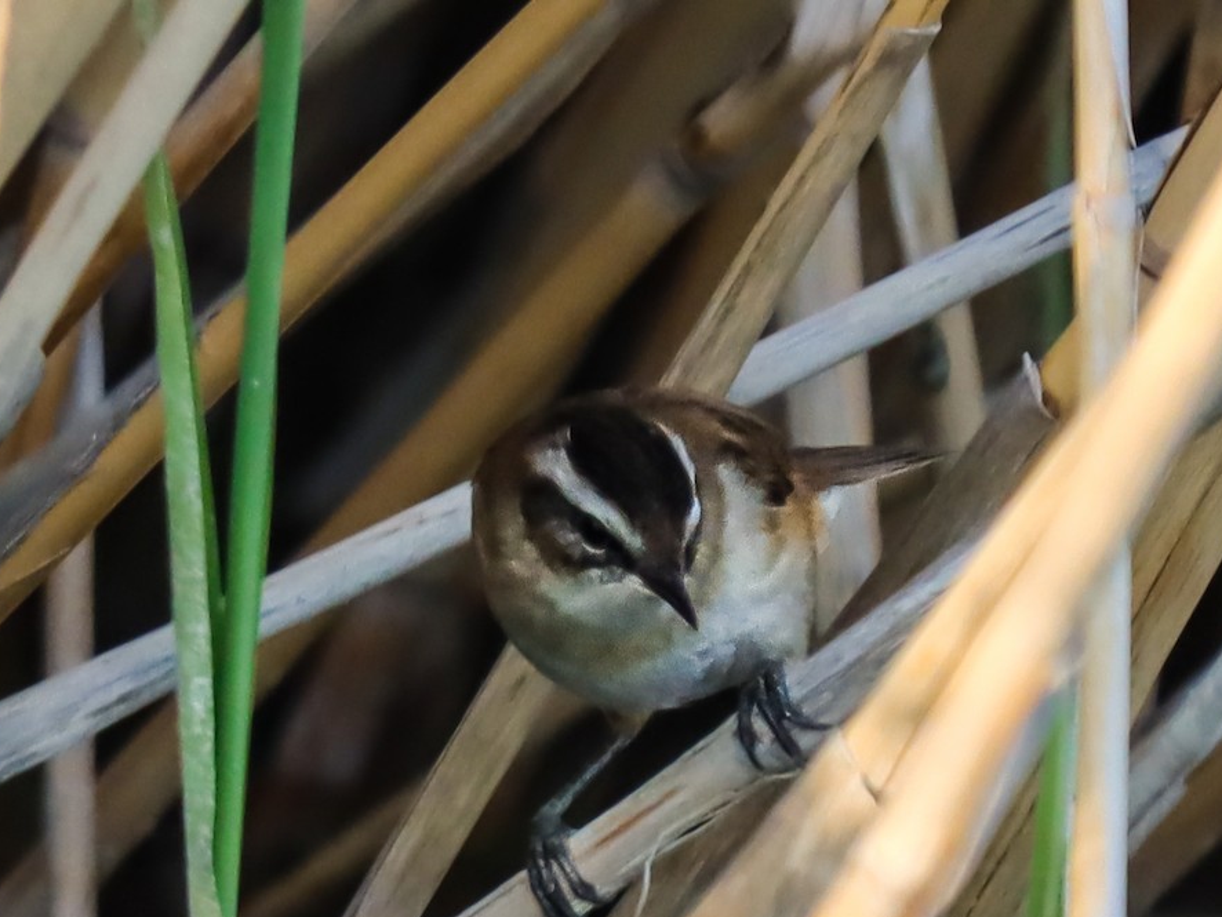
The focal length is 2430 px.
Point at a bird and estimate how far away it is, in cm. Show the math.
Pixel: (655, 572)
Edge pixels: (545, 916), (715, 399)
Size in pixels = √((715 - 545)² + (916 - 399)²) = 544 px
Physical size ≈ 7.8 cm
Depth = focal length · physical size / size in pixels = 2430 · 7.8 / 544 = 34.8 cm
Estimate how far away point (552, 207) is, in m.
0.391
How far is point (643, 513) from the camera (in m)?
0.326
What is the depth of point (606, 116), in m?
0.382
